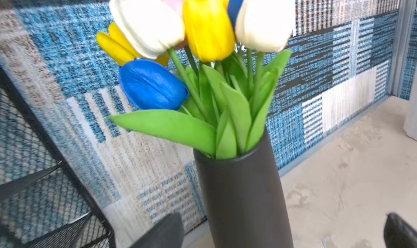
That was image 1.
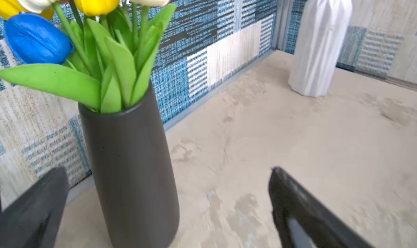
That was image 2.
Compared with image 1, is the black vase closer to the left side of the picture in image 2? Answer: Yes.
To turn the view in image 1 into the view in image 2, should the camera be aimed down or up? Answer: Down.
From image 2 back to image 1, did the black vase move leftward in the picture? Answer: No.
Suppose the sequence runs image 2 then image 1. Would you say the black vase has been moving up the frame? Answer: No.
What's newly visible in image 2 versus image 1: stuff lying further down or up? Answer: Down.
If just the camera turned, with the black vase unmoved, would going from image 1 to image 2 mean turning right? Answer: Yes.
